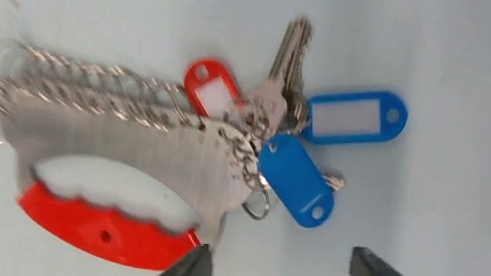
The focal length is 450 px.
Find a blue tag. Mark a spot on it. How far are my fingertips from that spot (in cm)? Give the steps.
Where the fingertips would meet: pixel (280, 256), depth ≈ 14.9 cm
Blue tag: pixel (287, 167), depth ≈ 19.9 cm
Ahead = object depth - fingertip depth = 19.9 - 14.9 = 5.0 cm
Right of the fingertips ≈ 0.3 cm
Down from the fingertips ≈ -3.3 cm
Distance = sqrt(ahead^2 + right^2 + down^2) = sqrt(5.0^2 + 0.3^2 + (-3.3)^2) = 6.0 cm
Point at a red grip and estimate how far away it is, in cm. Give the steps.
Location: (123, 239)
Edge pixels: (98, 256), (113, 209)
Apparent size = sqrt((113 - 98)^2 + (256 - 209)^2) = 49 px
Actual size ≈ 2.8 cm
Depth = focal length * actual size / apparent size = 450 * 2.8 / 49 = 25.7 cm
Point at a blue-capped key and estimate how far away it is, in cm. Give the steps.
Location: (343, 117)
Edge pixels: (309, 120), (407, 114)
Apparent size = sqrt((407 - 309)^2 + (120 - 114)^2) = 98 px
Actual size ≈ 4.3 cm
Depth = focal length * actual size / apparent size = 450 * 4.3 / 98 = 19.7 cm
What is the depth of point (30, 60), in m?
0.237
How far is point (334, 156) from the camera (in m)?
0.210
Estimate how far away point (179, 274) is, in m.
0.115
